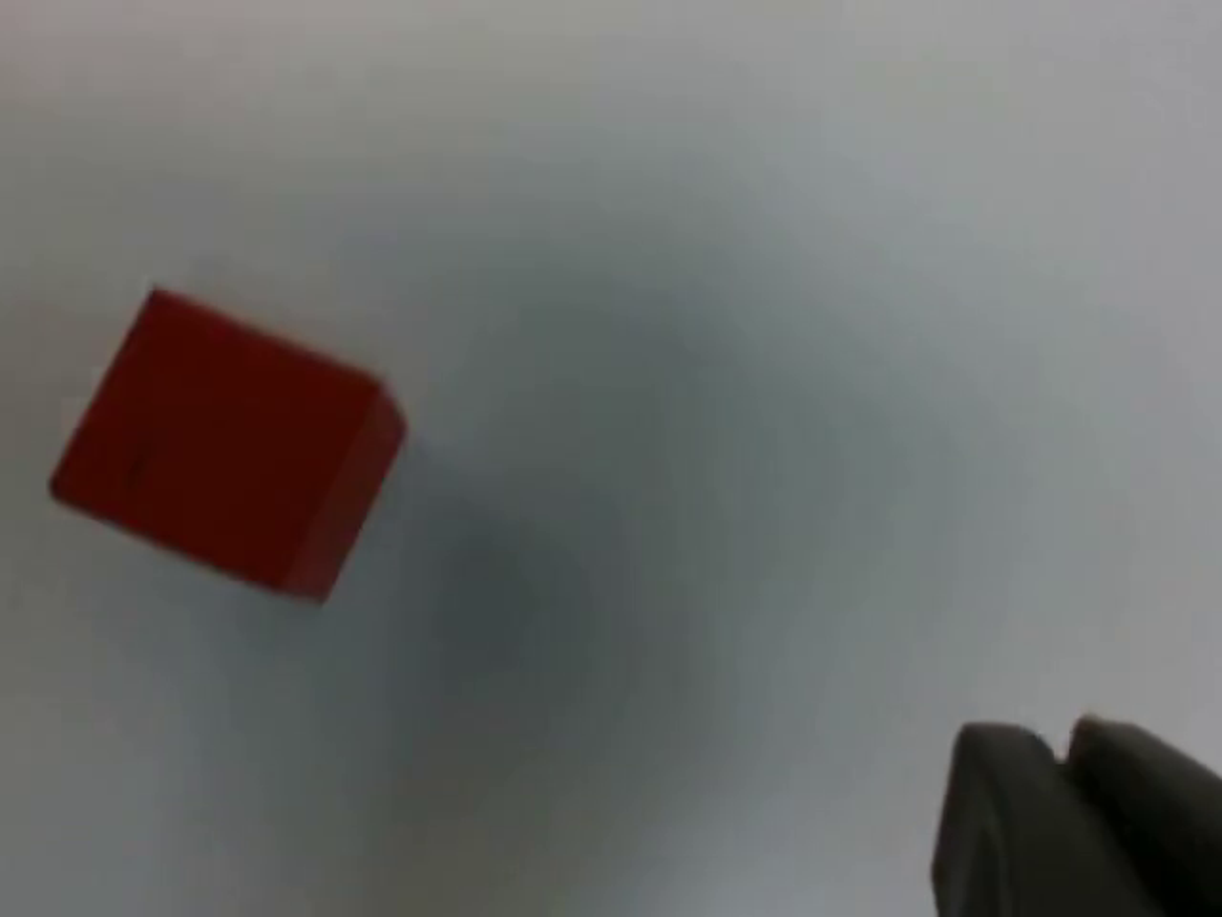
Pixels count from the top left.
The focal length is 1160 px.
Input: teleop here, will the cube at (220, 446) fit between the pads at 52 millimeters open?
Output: no
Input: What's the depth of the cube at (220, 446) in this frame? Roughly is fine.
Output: Roughly 0.24 meters.
